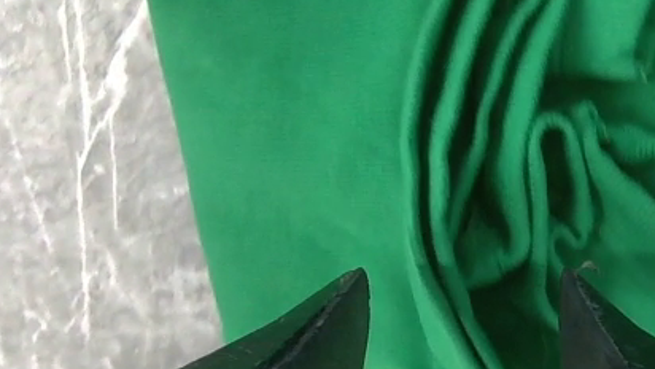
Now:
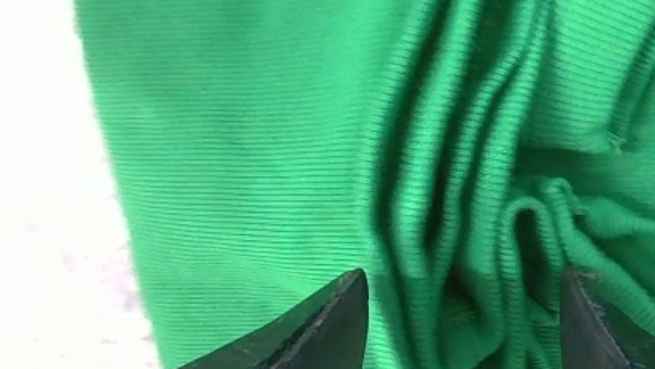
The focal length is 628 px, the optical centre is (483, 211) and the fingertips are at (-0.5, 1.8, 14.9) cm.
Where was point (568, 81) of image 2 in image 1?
[596, 12]
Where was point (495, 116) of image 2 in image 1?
[526, 44]
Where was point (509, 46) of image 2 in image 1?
out of view
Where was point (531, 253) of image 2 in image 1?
[557, 173]
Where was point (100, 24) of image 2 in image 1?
out of view
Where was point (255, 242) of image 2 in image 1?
[303, 177]
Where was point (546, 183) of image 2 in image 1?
[574, 107]
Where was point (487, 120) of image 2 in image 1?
[518, 47]
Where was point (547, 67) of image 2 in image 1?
out of view
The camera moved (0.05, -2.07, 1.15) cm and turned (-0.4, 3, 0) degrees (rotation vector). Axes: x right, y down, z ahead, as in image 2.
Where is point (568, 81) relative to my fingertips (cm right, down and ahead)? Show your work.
Match in image 1: (596, 12)
Lens distortion: small
Without the rotation = (596, 12) rotated by (0.4, -3, 0) degrees = (563, 9)
Shift in y = 9 − 81 = -72 px
Pixels from centre = 9 − 211 = -202 px
Depth = (focal length × move down − pixels from centre × move ahead) / shift = (628 × (-2.07) − (-202) × 1.15) / (-72) = (-1299.96 − (-232.3)) / (-72) = -1067.66 / (-72) = 14.8 cm
Right of the camera = (x − centre x) × depth / focal length = (568 − 483) × 14.8 / 628 = 2.0 cm
Down from the camera = (y − centre y) × depth / focal length = (81 − 211) × 14.8 / 628 = -3.1 cm
From the fingertips = (right, down, depth) − fingertips = (2.0, -3.1, 14.8) − (-0.5, 1.8, 14.9) = (2.5, -4.9, -0.1) cm
Would closing now pinch that exact spot? no
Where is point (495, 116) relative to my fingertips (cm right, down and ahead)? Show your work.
Match in image 1: (526, 44)
Lens distortion: small
Without the rotation = (526, 44) rotated by (0.4, -3, 0) degrees = (493, 40)
Shift in y = 40 − 116 = -76 px
Pixels from centre = 40 − 211 = -171 px
Depth = (focal length × move down − pixels from centre × move ahead) / shift = (628 × (-2.07) − (-171) × 1.15) / (-76) = (-1299.96 − (-196.65)) / (-76) = -1103.31 / (-76) = 14.5 cm
Right of the camera = (x − centre x) × depth / focal length = (495 − 483) × 14.5 / 628 = 0.3 cm
Down from the camera = (y − centre y) × depth / focal length = (116 − 211) × 14.5 / 628 = -2.2 cm
From the fingertips = (right, down, depth) − fingertips = (0.3, -2.2, 14.5) − (-0.5, 1.8, 14.9) = (0.8, -4.0, -0.4) cm
Would closing now pinch that exact spot? no
